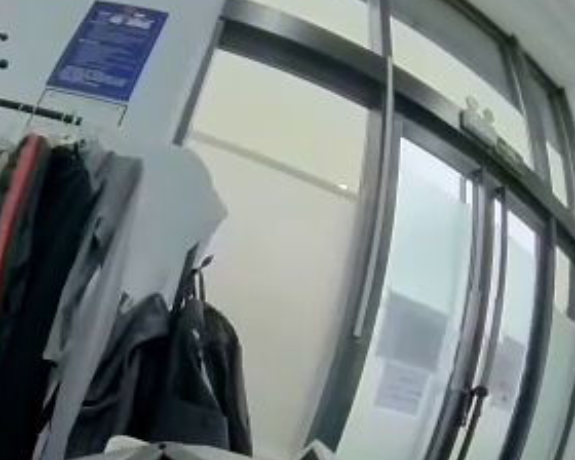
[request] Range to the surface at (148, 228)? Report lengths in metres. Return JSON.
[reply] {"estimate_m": 0.673}
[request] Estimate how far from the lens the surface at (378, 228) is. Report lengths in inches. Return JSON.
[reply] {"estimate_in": 57.4}
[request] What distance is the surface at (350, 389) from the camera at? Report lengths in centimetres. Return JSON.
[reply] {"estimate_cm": 128.4}
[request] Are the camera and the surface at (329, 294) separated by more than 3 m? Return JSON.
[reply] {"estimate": false}
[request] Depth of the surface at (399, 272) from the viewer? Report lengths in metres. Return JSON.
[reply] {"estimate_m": 1.554}
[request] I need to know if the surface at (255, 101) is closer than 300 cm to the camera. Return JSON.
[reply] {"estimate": true}
